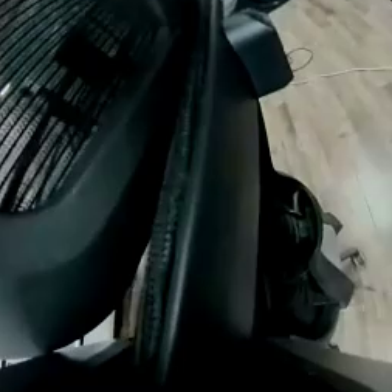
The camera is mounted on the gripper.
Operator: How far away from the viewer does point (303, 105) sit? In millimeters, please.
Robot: 1324 millimeters.
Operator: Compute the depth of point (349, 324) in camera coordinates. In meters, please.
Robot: 0.711 meters.
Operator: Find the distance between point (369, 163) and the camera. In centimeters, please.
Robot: 92.9 centimeters.
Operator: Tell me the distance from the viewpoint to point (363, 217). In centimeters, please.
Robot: 85.7 centimeters.
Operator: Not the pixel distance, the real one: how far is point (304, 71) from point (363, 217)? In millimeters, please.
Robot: 1093 millimeters.
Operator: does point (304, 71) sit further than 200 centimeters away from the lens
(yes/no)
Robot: No.
